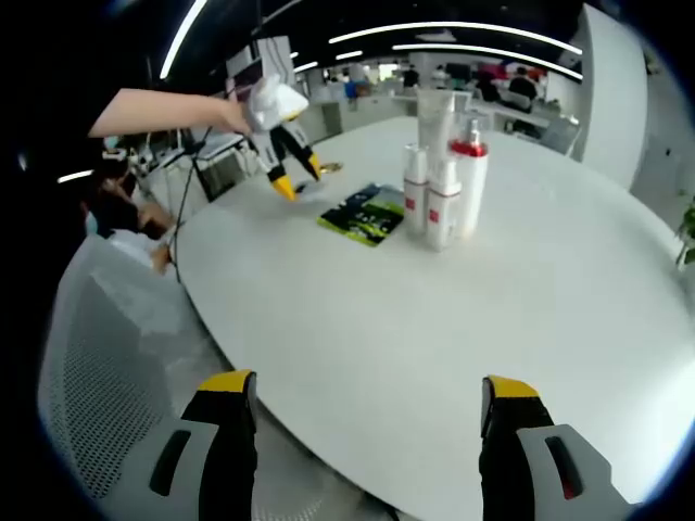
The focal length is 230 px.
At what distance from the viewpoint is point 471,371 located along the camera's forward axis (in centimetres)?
16.9

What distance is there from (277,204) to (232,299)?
0.749 ft

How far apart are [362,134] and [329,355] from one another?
2.642ft

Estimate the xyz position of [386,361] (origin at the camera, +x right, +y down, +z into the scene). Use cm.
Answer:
(2.1, 7.9, 18.9)

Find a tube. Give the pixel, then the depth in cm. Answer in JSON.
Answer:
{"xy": [439, 185], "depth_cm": 21.5}

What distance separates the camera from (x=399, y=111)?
2.209 m

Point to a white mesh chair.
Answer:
(109, 369)

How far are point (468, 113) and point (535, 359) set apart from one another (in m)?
0.258

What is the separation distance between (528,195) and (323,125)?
354.1 centimetres

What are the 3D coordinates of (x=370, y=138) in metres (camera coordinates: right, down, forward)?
(0.032, -0.451, 0.688)

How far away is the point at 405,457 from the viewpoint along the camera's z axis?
0.129 meters

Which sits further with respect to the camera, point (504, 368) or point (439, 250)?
point (439, 250)

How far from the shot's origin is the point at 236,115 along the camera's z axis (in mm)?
246

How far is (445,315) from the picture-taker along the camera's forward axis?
21.2 cm

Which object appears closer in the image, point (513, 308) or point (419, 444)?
point (419, 444)

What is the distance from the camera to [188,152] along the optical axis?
636mm

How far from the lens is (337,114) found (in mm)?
2716

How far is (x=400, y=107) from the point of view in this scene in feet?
7.154

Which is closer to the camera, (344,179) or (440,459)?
(440,459)
